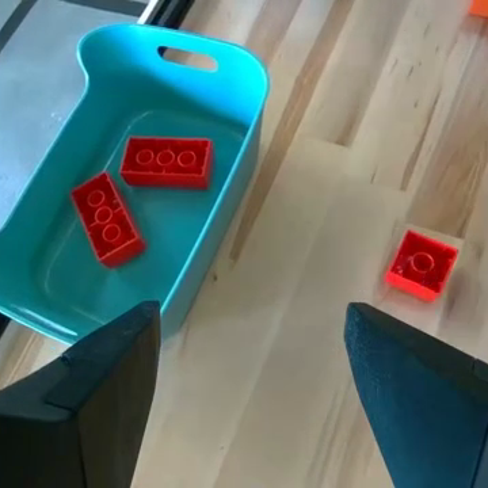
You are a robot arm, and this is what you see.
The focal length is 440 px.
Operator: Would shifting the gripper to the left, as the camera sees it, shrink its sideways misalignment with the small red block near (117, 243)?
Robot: yes
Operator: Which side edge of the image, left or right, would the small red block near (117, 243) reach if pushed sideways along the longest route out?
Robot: right
